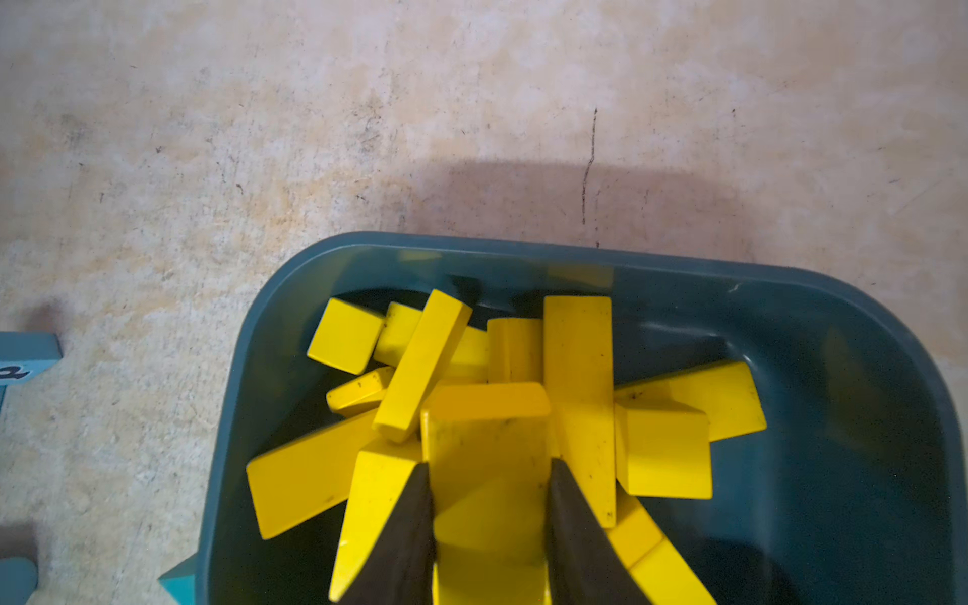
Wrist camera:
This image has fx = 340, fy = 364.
Prompt: After a pan to centre the short yellow wooden block seen at <300, 477> that goes twice as far as needed, on which side of centre does the short yellow wooden block seen at <300, 477> end up, right or left?
1. right 2. left
Response: 1. right

Prompt: Should the camera swing left or right to bring the short yellow wooden block seen at <300, 477> toward the centre of the view?
1. left 2. right
Response: 1. left

